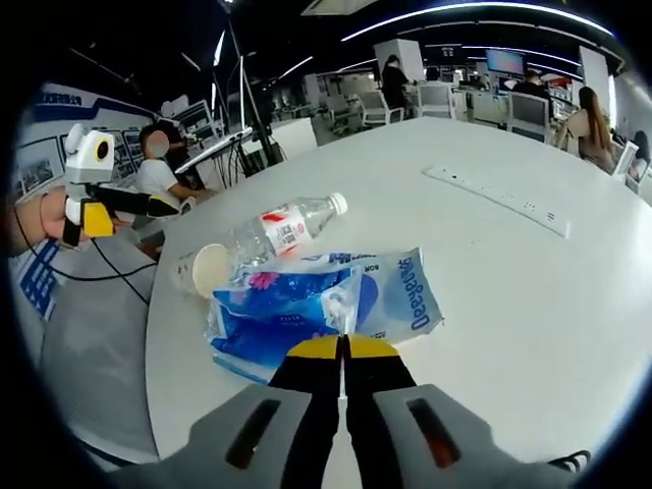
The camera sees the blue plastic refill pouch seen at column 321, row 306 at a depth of 12.3cm.
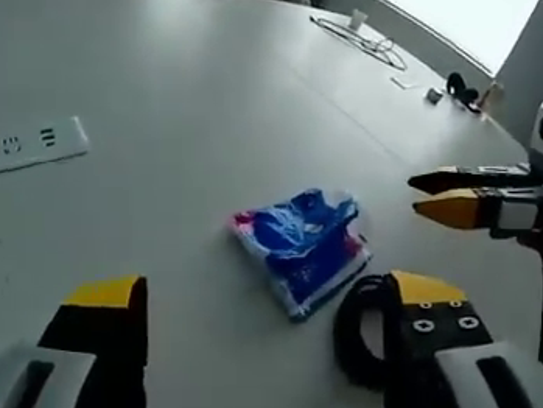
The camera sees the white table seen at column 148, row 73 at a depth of 41.8cm.
